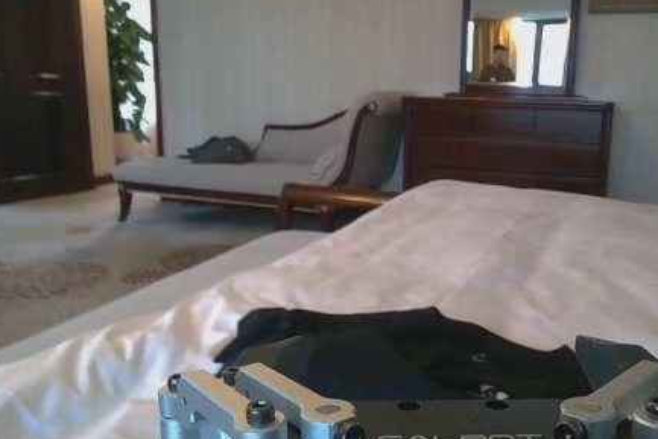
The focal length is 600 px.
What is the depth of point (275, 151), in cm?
395.1
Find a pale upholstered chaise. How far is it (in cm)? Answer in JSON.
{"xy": [350, 149], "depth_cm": 317.4}
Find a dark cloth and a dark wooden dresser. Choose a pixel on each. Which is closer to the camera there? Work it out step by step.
Dark cloth: at (231, 149), depth ≈ 386.2 cm
Dark wooden dresser: at (525, 142), depth ≈ 312.4 cm
Comparison: 312.4 < 386.2
Closer: dark wooden dresser
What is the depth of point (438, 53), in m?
3.602
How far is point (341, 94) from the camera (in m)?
3.840
